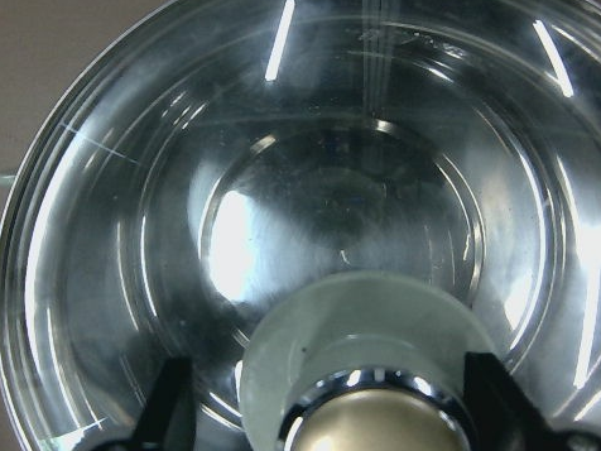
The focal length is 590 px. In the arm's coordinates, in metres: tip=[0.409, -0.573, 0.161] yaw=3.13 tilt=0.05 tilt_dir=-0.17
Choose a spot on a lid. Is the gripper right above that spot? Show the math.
Lid: at (429, 116)
Spot straight below the gripper: (326, 379)
Offset right in the image ~ 0.048 m
Offset up in the image ~ 0.069 m
Image right, in the arm's axes = (cos(yaw), sin(yaw)) = (cos(3.13), sin(3.13)) = (-1.000, 0.012)
Image up, in the arm's axes = (-sin(yaw), cos(yaw)) = (-0.012, -1.000)
Move = offset right * image right + offset up * image up = 0.048 * (-1.000, 0.012) + 0.069 * (-0.012, -1.000) = (-0.049, -0.068) m
New position = tip + move = (0.409, -0.573) + (-0.049, -0.068) = (0.360, -0.641) m
Length of the move = sqrt((-0.049)**2 + (-0.068)**2) = 0.084 m
Lined up (within 0.02 m)? 0.084 >= 0.02, so no
